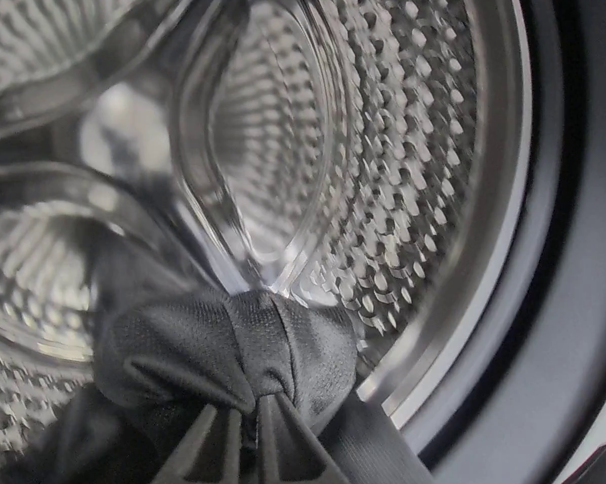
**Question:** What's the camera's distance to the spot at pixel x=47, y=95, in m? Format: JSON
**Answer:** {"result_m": 0.118}

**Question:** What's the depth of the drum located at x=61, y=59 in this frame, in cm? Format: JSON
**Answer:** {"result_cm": 11.8}

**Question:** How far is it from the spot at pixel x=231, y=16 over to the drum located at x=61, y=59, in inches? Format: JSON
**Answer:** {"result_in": 6.0}

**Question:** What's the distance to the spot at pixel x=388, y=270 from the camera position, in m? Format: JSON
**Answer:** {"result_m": 0.260}

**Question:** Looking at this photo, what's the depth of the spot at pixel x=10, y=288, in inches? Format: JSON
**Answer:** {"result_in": 5.8}

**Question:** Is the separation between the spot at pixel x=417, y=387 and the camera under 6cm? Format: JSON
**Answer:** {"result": false}

